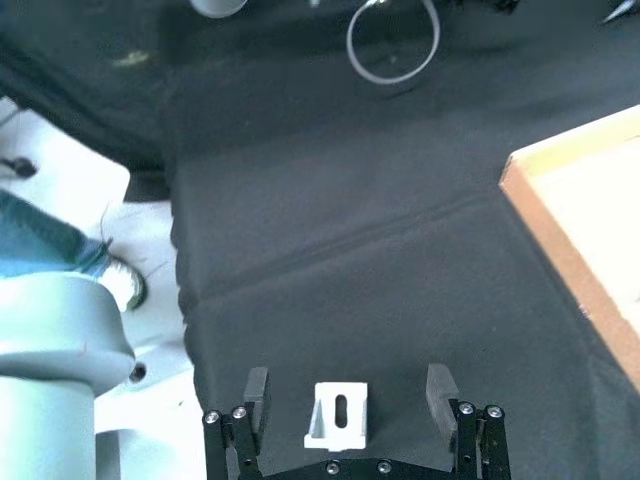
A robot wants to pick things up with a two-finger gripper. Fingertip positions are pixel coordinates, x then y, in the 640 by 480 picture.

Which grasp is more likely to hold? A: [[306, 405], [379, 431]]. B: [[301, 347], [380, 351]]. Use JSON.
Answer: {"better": "A", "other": "misses"}

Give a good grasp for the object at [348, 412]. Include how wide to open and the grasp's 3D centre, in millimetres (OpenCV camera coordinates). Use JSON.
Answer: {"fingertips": [[297, 413], [383, 415]], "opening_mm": 56, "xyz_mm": [13, 113, 256]}

